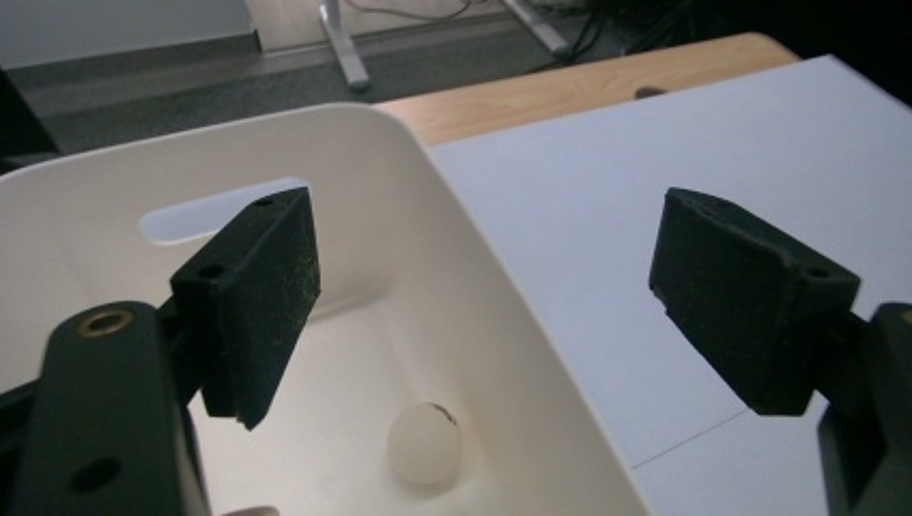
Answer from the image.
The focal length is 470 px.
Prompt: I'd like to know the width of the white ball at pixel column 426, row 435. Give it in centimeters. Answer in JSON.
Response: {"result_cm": 4.2}

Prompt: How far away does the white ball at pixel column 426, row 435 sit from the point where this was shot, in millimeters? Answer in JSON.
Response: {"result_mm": 272}

